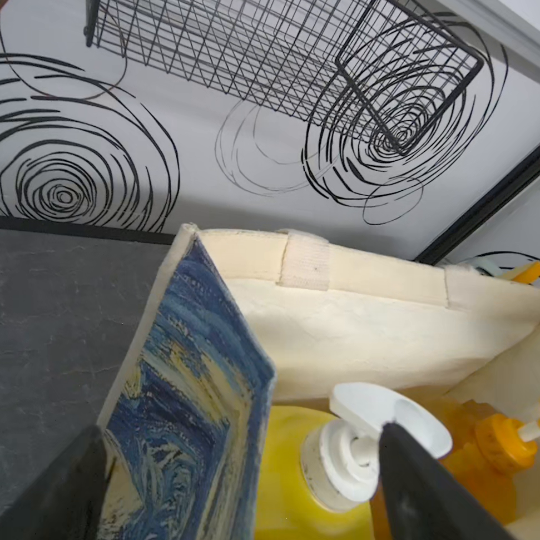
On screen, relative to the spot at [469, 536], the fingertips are higher.
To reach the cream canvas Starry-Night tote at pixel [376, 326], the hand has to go right.
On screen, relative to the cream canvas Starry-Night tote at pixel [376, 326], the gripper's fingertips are lower.
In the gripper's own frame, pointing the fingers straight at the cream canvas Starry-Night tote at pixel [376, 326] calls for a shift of 3.8 in to the right and 3.7 in down.
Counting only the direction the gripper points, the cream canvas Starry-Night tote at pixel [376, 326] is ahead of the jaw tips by 5.7 in.
